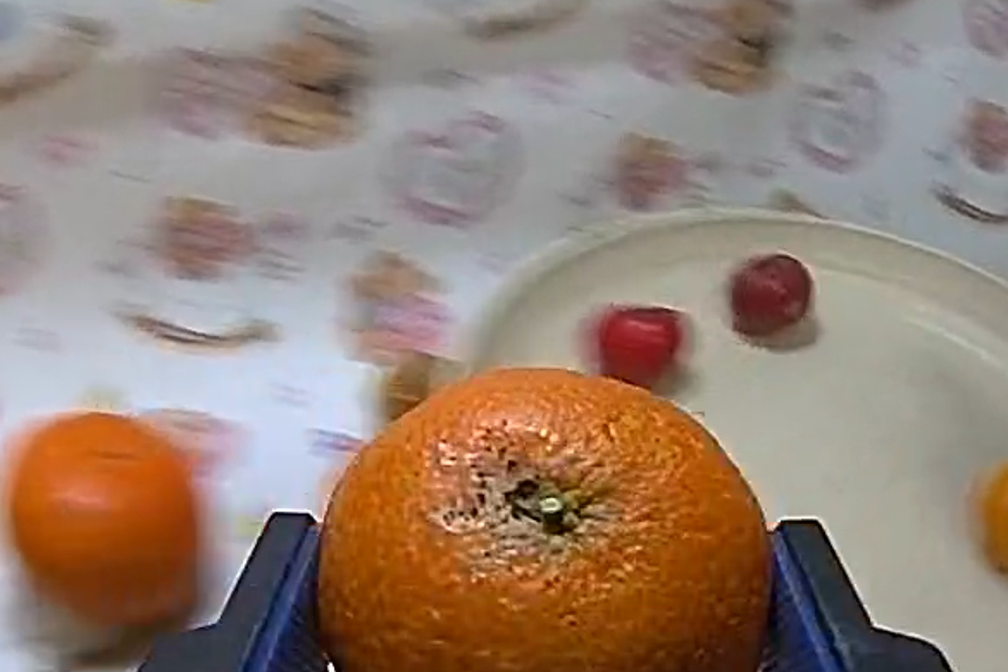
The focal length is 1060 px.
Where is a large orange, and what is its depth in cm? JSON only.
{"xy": [543, 559], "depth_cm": 9.8}
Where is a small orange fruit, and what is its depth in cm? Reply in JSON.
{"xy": [104, 519], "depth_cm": 20.1}
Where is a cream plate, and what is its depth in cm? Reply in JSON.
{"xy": [927, 371], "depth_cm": 30.3}
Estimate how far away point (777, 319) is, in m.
0.308
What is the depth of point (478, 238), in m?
0.308
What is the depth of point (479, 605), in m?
0.096
